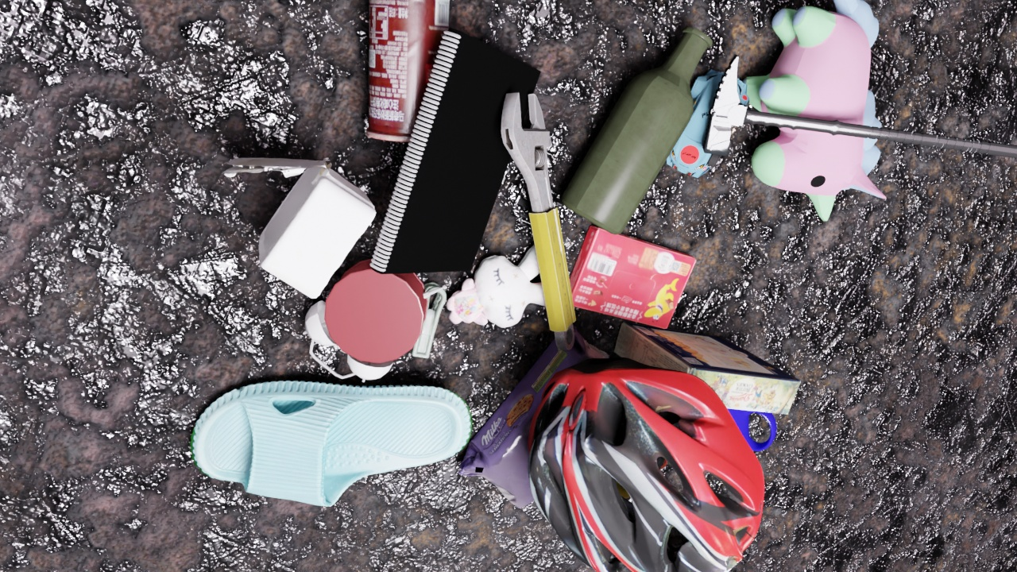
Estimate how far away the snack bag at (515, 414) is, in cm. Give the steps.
Opposite edges: (577, 331), (496, 486)
Physical size ~ 19.6 cm
Apparent size = sqrt((577 - 496)**2 + (486 - 331)**2) = 175 px
Focal length ~ 730 px
Distance = focal length * physical size / apparent size = 730 * 19.6 / 175 = 81.8 cm
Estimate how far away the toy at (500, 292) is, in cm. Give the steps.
Opposite edges: (446, 303), (544, 303)
Physical size ~ 10.1 cm
Apparent size = 544 - 446 = 98 px
Distance = focal length * physical size / apparent size = 730 * 10.1 / 98 = 75.2 cm
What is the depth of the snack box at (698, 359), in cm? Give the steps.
Opposite edges: (621, 324), (791, 405)
Physical size ~ 20.7 cm
Apparent size = sqrt((791 - 621)**2 + (405 - 324)**2) = 188 px
Distance = focal length * physical size / apparent size = 730 * 20.7 / 188 = 80.4 cm
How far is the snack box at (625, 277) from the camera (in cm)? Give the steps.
Opposite edges: (575, 263), (681, 295)
Physical size ~ 12.3 cm
Apparent size = sqrt((681 - 575)**2 + (295 - 263)**2) = 111 px
Distance = focal length * physical size / apparent size = 730 * 12.3 / 111 = 80.9 cm
